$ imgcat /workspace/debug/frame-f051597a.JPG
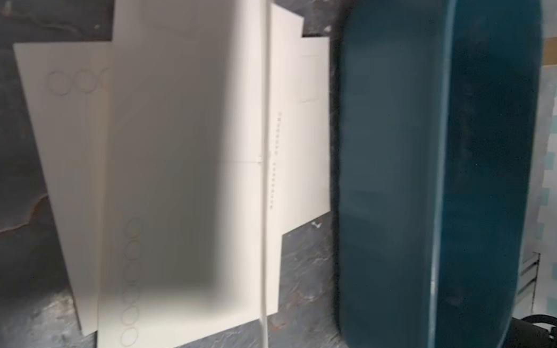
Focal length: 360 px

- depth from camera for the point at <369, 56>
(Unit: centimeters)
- Approx. 18.0 cm.
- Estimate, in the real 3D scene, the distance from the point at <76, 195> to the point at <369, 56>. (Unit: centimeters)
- Approx. 14.4 cm.
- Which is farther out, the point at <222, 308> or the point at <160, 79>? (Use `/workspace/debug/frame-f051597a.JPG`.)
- The point at <222, 308>.
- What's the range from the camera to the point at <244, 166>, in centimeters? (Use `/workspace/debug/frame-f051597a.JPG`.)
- Approx. 16.4 cm.
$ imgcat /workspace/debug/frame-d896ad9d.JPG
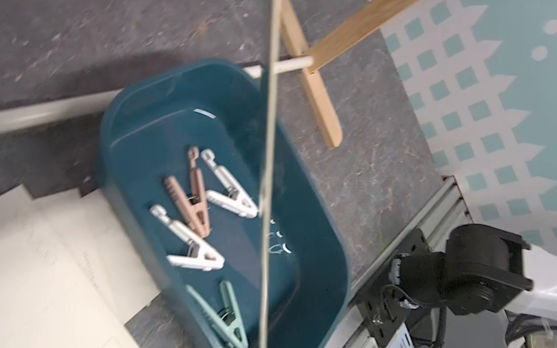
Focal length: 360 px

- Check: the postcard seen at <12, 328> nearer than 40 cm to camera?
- Yes.
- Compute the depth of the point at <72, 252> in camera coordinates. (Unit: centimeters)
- Approx. 24.4 cm.
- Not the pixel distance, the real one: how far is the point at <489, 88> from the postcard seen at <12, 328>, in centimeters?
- Approx. 74.0 cm.
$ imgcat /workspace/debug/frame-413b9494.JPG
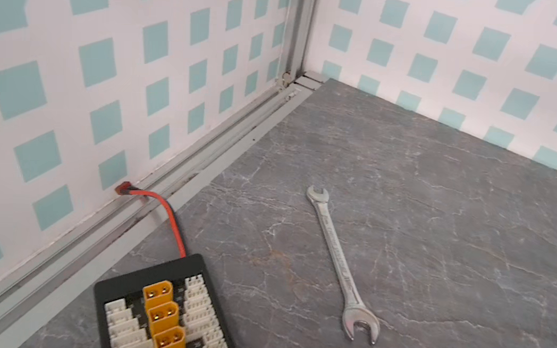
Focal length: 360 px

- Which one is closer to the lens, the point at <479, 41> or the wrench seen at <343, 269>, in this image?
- The wrench seen at <343, 269>.
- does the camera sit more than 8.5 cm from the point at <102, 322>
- Yes.
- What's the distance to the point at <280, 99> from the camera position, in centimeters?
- Approx. 46.8 cm.
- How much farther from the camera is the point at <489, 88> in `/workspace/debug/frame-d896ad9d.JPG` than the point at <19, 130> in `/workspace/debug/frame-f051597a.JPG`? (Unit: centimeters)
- 55.9 cm.
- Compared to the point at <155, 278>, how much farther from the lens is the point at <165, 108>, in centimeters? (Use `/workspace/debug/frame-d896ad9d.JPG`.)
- Approx. 4.6 cm.
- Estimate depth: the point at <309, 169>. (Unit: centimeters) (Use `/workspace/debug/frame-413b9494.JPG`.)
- Approx. 34.2 cm.
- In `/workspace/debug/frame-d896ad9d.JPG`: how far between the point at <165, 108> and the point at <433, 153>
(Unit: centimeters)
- Approx. 60.8 cm.
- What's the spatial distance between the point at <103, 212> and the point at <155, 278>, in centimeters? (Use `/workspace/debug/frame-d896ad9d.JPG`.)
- Approx. 6.2 cm.
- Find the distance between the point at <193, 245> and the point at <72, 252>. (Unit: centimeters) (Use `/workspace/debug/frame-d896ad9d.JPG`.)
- Approx. 9.4 cm.
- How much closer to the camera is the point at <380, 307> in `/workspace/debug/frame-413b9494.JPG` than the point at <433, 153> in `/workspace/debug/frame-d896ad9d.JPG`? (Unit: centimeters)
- 51.0 cm.
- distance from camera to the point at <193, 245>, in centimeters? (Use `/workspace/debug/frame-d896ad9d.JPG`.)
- Approx. 30.3 cm.
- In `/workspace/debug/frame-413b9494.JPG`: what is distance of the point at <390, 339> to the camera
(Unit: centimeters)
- Approx. 23.0 cm.
